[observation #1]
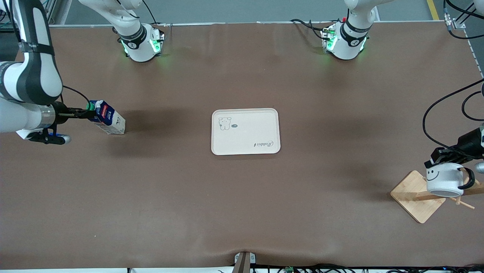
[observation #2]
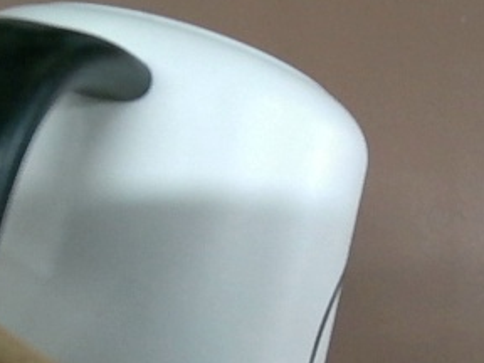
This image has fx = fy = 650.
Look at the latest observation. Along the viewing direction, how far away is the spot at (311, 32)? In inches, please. 17.7 inches
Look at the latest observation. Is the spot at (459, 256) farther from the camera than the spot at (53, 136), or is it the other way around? the spot at (459, 256)
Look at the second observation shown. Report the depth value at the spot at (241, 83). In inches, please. 4.5 inches
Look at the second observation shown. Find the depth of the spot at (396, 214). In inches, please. 17.4 inches
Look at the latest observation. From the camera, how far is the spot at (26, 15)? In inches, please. 4.4 inches
